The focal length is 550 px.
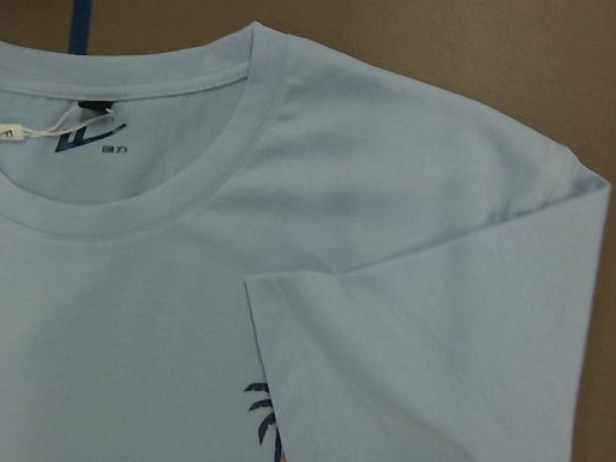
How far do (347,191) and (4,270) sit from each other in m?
0.177

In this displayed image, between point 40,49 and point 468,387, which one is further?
point 40,49

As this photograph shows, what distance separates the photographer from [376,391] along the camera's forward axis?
264 mm

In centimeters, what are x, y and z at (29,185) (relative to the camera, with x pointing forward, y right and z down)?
(27.8, -14.3, -2.3)

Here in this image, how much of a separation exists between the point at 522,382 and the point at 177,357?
163 millimetres

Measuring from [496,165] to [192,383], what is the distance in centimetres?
18.1

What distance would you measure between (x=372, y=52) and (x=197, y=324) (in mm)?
162

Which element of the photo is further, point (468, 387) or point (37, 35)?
point (37, 35)

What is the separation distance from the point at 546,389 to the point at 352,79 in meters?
0.174

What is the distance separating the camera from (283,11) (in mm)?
284

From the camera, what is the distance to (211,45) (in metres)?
0.283

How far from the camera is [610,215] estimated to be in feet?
0.895

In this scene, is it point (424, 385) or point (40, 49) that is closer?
point (424, 385)

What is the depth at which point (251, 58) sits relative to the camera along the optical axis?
28.1cm

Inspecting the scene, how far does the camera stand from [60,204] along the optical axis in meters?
0.276

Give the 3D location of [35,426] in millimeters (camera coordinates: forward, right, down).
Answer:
(267, -132, 95)

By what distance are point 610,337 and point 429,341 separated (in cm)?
8.5

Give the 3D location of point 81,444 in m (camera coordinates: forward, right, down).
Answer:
(0.266, -0.109, 0.103)

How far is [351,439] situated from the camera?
262 mm

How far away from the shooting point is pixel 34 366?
270 mm

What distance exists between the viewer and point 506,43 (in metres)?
0.281
